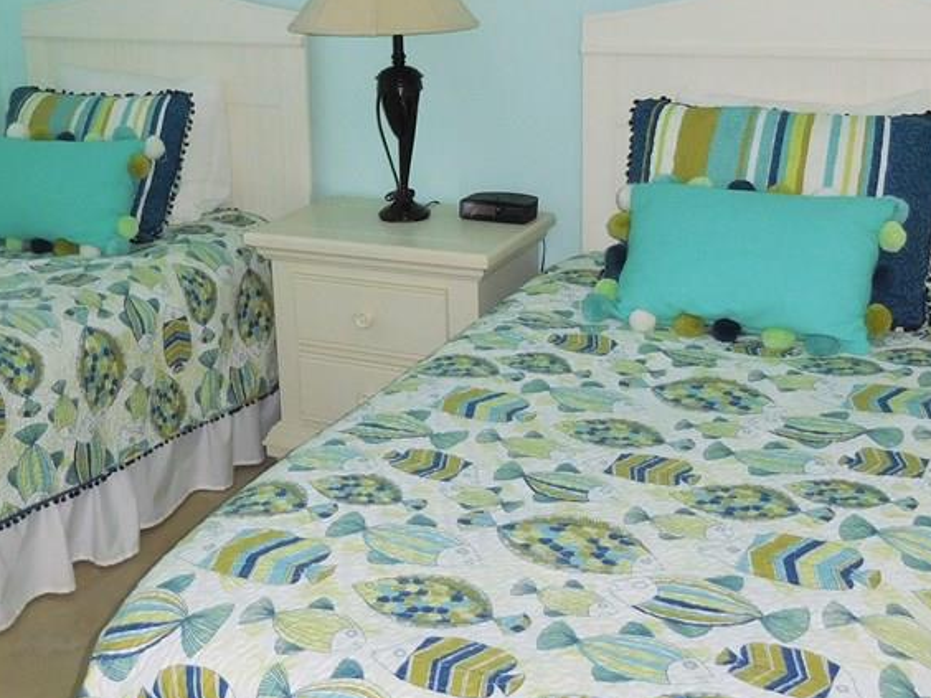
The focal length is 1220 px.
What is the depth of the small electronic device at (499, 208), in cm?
314.5
